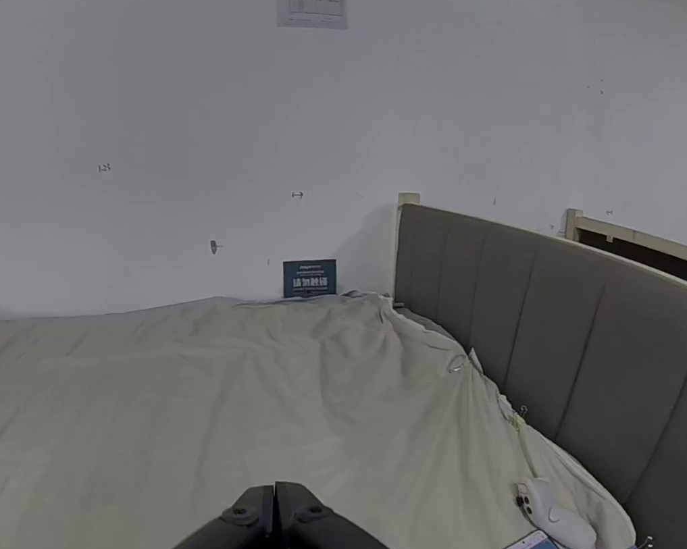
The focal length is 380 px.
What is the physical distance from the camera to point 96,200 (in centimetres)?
103.5

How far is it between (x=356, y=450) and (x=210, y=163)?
95.0cm

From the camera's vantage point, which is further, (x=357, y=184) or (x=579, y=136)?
(x=579, y=136)

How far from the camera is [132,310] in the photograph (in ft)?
3.75

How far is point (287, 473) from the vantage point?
1.537ft

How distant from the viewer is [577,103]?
1403mm

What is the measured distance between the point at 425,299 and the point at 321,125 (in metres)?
0.63

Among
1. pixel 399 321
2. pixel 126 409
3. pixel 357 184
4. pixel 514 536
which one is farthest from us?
pixel 357 184

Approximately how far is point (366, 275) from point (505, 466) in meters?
0.91

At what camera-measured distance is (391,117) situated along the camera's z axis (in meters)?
1.23

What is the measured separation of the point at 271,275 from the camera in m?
1.25

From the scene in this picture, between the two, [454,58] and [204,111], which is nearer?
[204,111]

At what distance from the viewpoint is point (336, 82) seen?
1.16 meters

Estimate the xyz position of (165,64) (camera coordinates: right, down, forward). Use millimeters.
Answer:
(-516, -671, 998)

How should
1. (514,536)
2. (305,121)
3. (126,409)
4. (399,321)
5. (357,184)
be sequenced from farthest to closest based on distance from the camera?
(357,184) > (305,121) > (399,321) > (126,409) > (514,536)

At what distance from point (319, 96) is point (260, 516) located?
124.6 cm

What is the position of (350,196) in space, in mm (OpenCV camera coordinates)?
(28, -258, 1258)

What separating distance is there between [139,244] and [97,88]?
53.6 centimetres

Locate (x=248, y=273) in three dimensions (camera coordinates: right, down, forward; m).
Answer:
(-0.310, -0.007, 1.228)

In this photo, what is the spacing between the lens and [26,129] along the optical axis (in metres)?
0.90

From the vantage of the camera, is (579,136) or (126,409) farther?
(579,136)

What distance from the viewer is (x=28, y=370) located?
64.7 cm

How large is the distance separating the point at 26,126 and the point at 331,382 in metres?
1.23
